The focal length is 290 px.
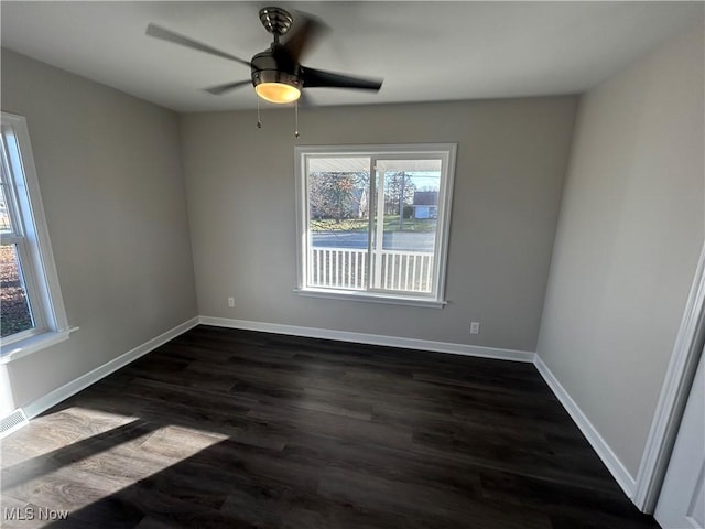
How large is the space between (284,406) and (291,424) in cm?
21

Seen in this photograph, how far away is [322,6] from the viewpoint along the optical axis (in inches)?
53.0

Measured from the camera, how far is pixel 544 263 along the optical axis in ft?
8.70

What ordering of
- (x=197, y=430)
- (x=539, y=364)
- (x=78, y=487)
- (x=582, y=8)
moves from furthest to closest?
(x=539, y=364) → (x=197, y=430) → (x=78, y=487) → (x=582, y=8)

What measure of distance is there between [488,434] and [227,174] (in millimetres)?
3319

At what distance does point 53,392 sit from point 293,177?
259cm

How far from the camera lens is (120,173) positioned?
2553 mm

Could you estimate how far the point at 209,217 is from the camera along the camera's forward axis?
3301mm

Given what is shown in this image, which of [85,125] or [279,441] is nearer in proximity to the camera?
[279,441]

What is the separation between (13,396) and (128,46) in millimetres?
2389

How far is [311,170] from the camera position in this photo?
3.04m

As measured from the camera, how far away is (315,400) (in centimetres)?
230

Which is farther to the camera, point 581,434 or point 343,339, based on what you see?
point 343,339

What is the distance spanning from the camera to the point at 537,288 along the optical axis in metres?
2.71

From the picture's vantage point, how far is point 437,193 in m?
2.79

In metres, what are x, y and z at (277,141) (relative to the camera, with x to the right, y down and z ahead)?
(-0.77, -1.25, 2.96)

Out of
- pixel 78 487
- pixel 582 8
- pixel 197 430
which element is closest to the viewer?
pixel 582 8

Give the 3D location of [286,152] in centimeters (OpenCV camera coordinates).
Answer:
(-66, -113, 295)

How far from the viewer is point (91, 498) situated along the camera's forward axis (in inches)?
59.4

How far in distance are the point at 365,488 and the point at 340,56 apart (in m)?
2.55

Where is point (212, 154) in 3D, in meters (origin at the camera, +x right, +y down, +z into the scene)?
(-1.51, -1.18, 3.13)

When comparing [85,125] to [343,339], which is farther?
[343,339]

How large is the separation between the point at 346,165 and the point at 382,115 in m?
0.57
